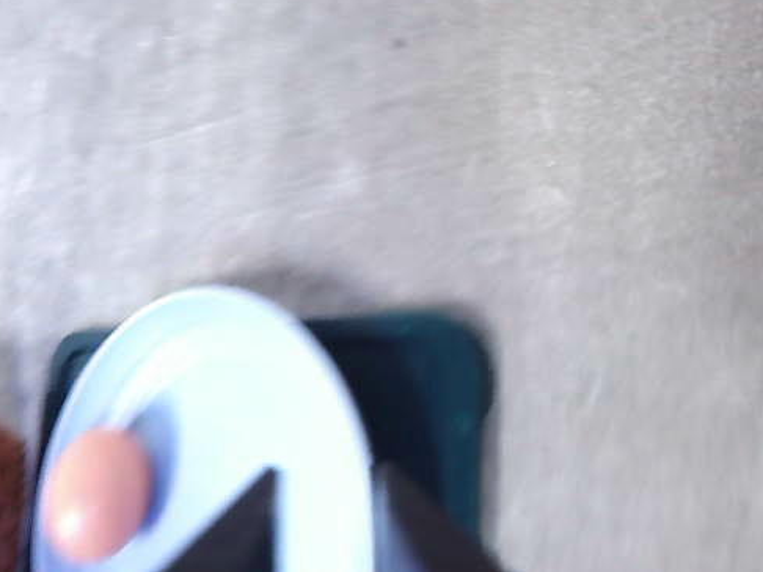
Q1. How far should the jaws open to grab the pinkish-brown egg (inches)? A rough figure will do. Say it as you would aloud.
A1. two inches

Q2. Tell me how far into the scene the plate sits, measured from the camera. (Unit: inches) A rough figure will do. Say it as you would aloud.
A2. thirteen inches

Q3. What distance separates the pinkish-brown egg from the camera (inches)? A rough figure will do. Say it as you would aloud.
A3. twelve inches

